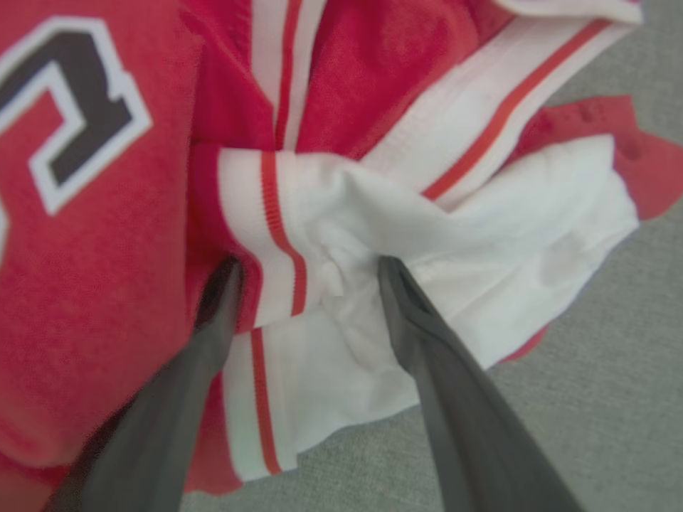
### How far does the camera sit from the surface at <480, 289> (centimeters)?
10.3 cm.

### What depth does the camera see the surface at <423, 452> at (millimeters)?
128 mm.

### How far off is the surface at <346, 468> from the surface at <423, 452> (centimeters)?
2.8 cm.

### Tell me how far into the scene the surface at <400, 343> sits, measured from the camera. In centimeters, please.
8.6 cm.

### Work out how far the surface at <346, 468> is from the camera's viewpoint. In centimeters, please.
12.5 cm.

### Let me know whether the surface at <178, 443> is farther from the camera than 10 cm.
No.

